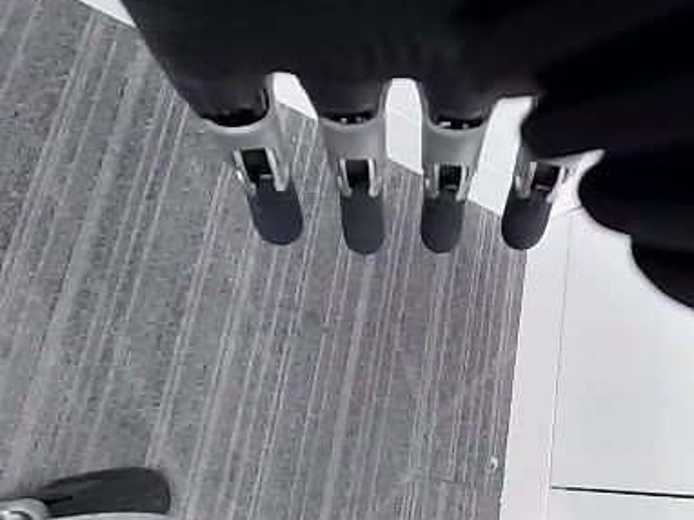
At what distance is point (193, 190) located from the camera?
0.656 m

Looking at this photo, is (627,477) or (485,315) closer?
(627,477)

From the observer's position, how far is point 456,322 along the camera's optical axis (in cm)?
75.9

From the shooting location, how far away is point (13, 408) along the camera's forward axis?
1.759 feet

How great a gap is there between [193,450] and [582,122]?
1.929ft

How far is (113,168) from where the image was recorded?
627mm

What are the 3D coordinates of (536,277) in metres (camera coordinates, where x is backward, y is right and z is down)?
(-0.815, 0.294, 0.024)

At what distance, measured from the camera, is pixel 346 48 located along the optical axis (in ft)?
0.266

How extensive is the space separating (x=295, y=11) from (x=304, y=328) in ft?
1.981

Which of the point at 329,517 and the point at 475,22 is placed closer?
the point at 475,22

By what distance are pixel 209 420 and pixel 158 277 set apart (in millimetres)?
159

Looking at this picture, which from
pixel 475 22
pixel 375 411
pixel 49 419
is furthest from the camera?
pixel 375 411

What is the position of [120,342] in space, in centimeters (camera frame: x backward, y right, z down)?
(-58.7, -21.8, 8.3)

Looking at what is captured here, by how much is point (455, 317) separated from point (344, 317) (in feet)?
0.556

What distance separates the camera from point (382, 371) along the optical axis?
2.280ft

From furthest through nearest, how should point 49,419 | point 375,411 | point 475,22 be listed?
1. point 375,411
2. point 49,419
3. point 475,22

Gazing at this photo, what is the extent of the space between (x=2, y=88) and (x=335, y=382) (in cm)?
43.7

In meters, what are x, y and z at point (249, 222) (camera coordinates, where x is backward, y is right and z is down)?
(-0.672, -0.108, -0.042)

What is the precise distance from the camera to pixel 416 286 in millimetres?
745

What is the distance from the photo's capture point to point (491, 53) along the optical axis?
0.069 meters

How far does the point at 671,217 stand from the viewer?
0.211ft

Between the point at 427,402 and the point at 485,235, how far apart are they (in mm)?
272

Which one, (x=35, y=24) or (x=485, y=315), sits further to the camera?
(x=485, y=315)
